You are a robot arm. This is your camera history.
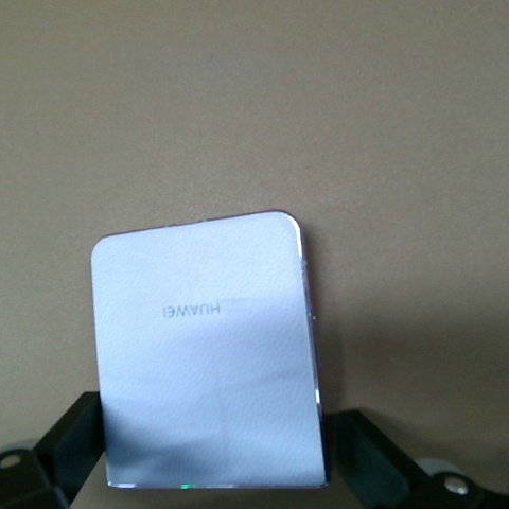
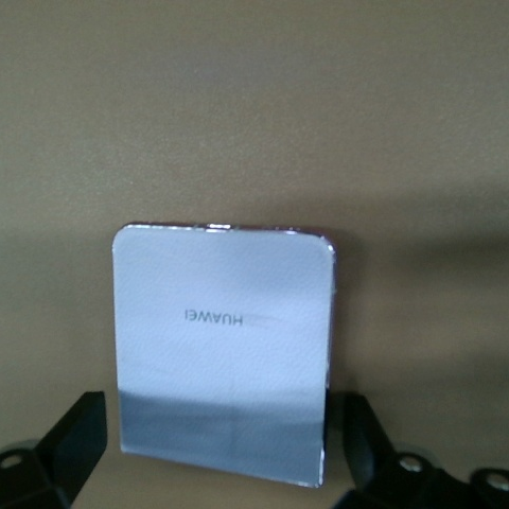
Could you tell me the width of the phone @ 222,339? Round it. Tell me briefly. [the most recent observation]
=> About 3 inches.
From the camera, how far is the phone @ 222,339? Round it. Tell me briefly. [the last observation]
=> 5 inches.
